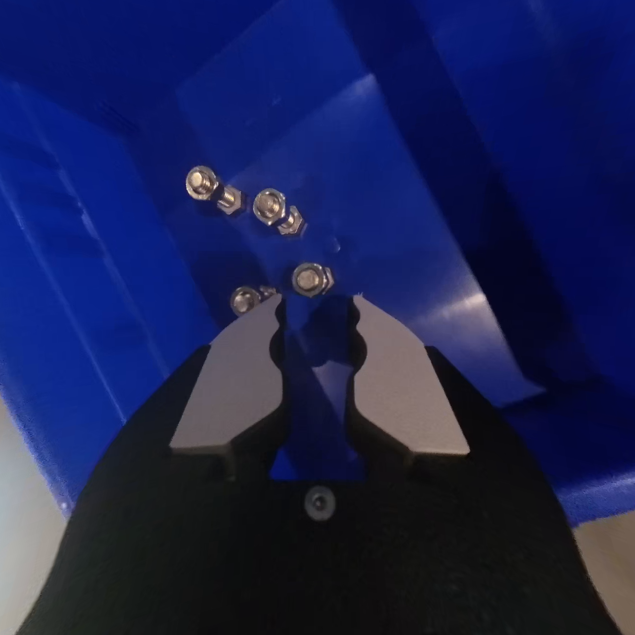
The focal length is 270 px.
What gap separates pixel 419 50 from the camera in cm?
13.7

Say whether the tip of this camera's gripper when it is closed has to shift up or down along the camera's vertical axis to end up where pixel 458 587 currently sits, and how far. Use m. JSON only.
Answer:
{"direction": "down", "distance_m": 0.050}

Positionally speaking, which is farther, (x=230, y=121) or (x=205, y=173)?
(x=230, y=121)

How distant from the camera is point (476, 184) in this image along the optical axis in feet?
0.46

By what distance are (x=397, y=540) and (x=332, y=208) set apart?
15.0cm

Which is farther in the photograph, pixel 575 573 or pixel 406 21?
pixel 406 21

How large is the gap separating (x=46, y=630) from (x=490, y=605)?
0.213ft

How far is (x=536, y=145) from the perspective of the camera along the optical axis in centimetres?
11.2

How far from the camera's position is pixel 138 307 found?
133mm

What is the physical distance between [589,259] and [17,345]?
220 millimetres

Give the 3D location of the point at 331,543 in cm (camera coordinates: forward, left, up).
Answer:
(4.5, -0.2, -3.8)

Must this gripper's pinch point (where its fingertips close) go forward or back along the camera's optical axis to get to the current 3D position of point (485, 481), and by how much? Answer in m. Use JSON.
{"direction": "back", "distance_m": 0.087}

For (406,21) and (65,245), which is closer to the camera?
(65,245)

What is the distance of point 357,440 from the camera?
0.246ft

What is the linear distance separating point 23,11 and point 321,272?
0.16 meters

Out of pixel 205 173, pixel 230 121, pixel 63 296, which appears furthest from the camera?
pixel 230 121

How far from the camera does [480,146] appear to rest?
0.449 ft

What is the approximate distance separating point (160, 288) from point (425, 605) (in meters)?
0.16

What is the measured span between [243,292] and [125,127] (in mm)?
143

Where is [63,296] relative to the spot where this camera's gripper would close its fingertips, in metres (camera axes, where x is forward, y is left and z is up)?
(-0.037, 0.102, -0.001)

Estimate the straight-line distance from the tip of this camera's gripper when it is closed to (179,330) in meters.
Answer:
0.08

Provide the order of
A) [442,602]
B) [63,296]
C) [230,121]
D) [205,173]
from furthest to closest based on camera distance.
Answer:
[230,121] > [205,173] > [63,296] > [442,602]

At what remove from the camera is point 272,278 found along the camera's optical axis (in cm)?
16.8

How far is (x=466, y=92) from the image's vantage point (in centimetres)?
13.4

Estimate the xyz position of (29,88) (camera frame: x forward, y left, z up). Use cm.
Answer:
(13.2, 14.2, 11.3)

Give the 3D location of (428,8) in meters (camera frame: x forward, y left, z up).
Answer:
(0.133, -0.055, 0.154)

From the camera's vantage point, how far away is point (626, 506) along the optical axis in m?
0.10
